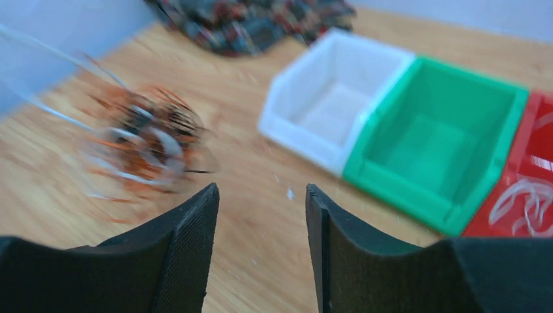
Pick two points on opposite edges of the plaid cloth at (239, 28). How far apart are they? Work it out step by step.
Actual size ≈ 36.0 cm
Edge pixels: (171, 28), (351, 28)
Size in the image = 351 - 171 = 180 px
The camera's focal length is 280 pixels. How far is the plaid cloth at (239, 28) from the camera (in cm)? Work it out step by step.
Distance from the camera = focal length · actual size / size in the image = 280 · 36.0 / 180 = 56.0 cm
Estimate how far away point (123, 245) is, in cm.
6.9
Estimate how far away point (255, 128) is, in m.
0.397
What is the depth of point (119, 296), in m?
0.056
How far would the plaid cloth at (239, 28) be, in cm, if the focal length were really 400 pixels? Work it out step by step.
Distance from the camera = focal length · actual size / size in the image = 400 · 36.0 / 180 = 80.0 cm
